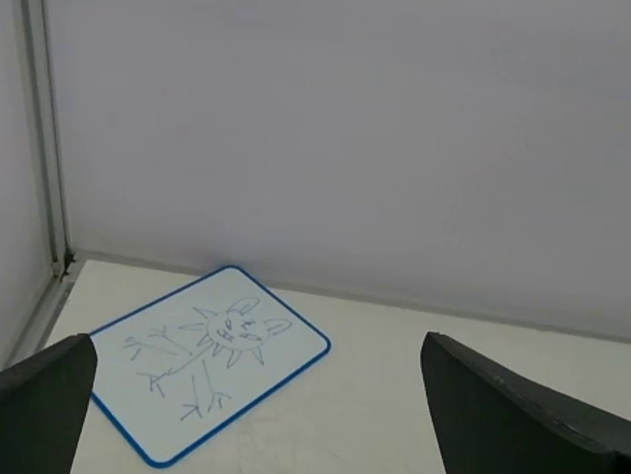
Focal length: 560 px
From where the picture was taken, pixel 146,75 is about 68 centimeters away.
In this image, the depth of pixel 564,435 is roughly 8 centimeters.
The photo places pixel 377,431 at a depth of 66 centimeters.
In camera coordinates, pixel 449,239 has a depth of 80 centimeters.
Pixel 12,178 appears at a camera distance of 65 centimeters.
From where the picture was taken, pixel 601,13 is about 63 centimeters away.
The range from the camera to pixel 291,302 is 81 centimeters.
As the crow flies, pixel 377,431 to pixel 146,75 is 51 centimeters.
